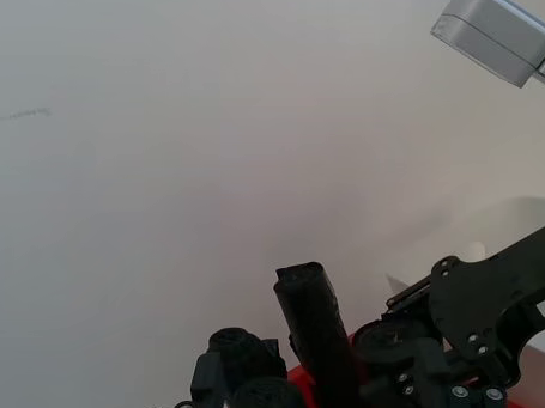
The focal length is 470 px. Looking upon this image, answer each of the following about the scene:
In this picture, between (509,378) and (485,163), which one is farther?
(485,163)

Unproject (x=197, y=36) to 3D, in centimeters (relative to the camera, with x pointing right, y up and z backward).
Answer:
(-6.9, 15.4, -43.8)

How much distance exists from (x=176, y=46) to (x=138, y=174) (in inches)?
4.76

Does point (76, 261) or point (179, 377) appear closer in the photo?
point (76, 261)

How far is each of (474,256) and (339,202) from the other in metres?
0.159

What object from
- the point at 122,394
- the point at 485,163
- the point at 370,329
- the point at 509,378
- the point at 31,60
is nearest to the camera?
the point at 509,378

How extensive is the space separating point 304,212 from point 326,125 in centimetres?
9.7

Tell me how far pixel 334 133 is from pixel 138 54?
213 millimetres

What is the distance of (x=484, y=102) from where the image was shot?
59.2 cm

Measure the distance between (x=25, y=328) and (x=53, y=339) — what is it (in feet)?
0.080

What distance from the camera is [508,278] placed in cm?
23.8

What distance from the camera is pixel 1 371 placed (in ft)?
1.343

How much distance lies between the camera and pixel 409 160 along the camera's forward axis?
0.557m

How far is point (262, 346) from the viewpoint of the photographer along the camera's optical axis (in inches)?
13.15

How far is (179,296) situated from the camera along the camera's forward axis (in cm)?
46.5

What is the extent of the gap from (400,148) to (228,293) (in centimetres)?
25.9

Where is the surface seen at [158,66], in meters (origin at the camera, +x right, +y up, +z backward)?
(-0.101, 0.123, -0.427)

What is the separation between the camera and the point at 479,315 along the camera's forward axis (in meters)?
0.232

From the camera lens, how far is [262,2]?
45.7 cm

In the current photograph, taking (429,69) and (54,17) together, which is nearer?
(54,17)

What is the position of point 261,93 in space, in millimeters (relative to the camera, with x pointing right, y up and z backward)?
(-10, 109, -471)

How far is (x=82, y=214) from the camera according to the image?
16.50 inches

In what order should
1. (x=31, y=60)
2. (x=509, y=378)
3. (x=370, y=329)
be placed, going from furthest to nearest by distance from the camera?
(x=31, y=60) > (x=370, y=329) > (x=509, y=378)
